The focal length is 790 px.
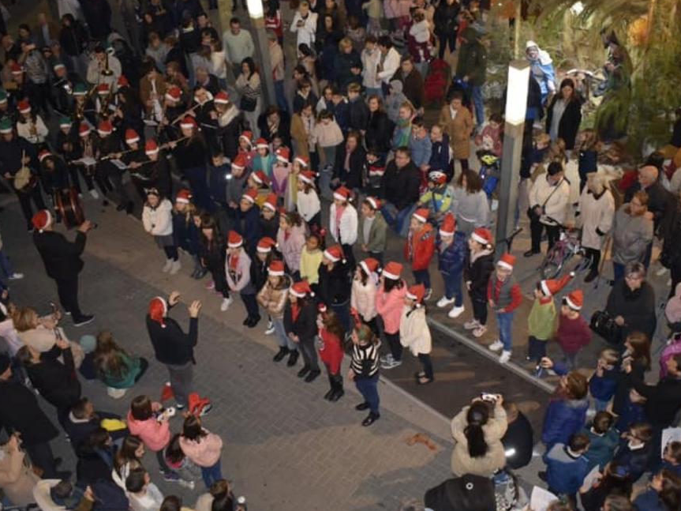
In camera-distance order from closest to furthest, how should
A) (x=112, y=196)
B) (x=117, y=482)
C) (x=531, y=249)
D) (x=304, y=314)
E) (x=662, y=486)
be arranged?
(x=662, y=486)
(x=117, y=482)
(x=304, y=314)
(x=531, y=249)
(x=112, y=196)

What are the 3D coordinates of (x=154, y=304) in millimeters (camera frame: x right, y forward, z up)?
(-2056, 8833, -540)

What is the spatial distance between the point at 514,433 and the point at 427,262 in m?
3.13

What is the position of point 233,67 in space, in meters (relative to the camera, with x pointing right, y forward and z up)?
(-2.01, 15.01, 3.55)

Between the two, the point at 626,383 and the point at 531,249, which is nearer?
the point at 626,383

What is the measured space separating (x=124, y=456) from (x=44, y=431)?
5.84 feet

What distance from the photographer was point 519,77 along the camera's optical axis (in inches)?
341

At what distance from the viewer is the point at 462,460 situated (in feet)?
23.7

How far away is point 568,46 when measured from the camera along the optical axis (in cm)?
1370

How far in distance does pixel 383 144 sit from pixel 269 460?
560 cm

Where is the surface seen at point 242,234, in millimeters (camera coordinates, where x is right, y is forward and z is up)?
(-1346, 10957, 294)

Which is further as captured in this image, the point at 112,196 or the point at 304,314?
the point at 112,196

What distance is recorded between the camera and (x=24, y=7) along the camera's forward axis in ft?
71.6

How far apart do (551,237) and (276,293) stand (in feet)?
13.1

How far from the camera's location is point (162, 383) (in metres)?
10.4

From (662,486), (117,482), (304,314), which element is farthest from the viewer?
(304,314)

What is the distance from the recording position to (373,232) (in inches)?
401

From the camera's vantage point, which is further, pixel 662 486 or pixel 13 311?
pixel 13 311

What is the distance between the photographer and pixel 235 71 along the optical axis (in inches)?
590

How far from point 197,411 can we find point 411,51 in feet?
30.6

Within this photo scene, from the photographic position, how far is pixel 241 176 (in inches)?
457

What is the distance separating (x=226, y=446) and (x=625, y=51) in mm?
8988

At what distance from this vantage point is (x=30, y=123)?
1296 cm
